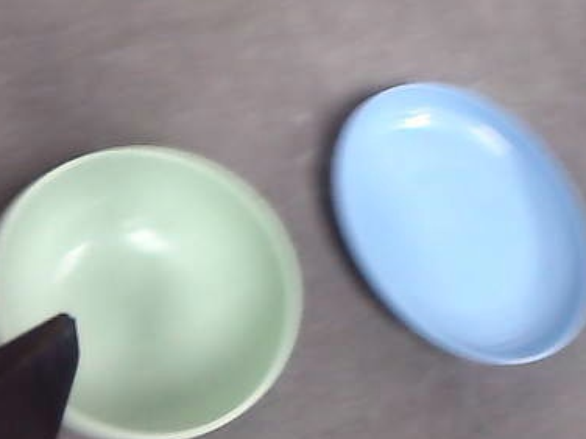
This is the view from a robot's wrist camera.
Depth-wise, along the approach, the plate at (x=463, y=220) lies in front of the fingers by 337 millimetres.
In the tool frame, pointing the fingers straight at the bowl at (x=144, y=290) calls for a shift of 103 millimetres to the left and 120 millimetres down.
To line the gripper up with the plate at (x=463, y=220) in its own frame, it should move 82 millimetres to the right and 139 millimetres down.
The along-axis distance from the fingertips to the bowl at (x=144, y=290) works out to 213 millimetres.
